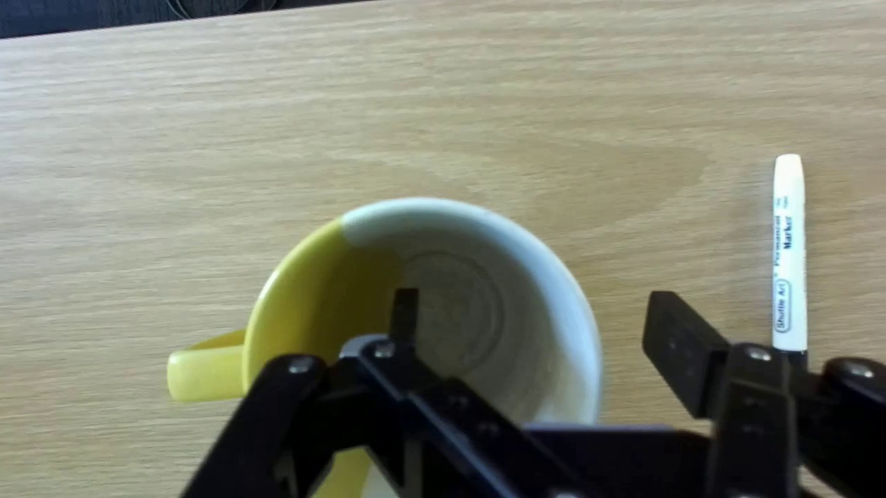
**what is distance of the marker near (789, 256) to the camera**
22.2 cm

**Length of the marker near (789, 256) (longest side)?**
8.7 cm

